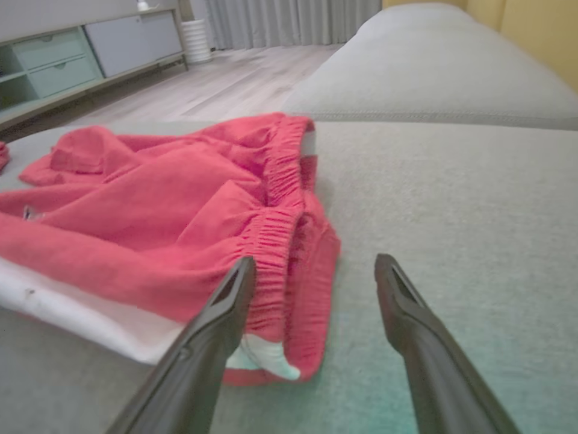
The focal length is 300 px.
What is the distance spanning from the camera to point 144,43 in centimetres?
241.8

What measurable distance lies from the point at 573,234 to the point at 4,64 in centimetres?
246.5

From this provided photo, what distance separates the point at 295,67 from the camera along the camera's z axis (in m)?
2.52

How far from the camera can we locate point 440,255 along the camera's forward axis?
0.531ft

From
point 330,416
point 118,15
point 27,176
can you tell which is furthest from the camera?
point 118,15

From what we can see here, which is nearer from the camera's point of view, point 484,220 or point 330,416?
point 330,416

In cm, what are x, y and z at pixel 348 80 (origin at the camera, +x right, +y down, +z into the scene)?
(11.6, -26.5, 59.1)

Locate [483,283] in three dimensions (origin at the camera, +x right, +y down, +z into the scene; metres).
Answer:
(0.101, 0.034, 0.143)

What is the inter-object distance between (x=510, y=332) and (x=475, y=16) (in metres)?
2.10

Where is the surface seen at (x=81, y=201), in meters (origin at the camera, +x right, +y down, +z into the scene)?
(-0.132, -0.010, 0.197)

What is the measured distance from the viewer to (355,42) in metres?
0.99

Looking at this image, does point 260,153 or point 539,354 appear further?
point 260,153

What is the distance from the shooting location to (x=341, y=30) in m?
3.25

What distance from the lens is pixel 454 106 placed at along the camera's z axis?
0.47 m

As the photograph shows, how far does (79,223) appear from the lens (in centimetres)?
19.5

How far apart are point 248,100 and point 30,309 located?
1891 mm

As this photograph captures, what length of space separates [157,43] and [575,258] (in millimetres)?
3034

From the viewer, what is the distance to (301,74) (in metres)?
2.31

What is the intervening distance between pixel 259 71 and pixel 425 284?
8.893 ft

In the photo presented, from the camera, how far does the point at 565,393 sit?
0.10 m

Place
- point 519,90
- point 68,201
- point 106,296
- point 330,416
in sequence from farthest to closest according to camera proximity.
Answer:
point 519,90 → point 68,201 → point 106,296 → point 330,416

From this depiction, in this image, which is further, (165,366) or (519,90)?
(519,90)

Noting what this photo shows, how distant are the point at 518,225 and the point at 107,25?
2682 millimetres
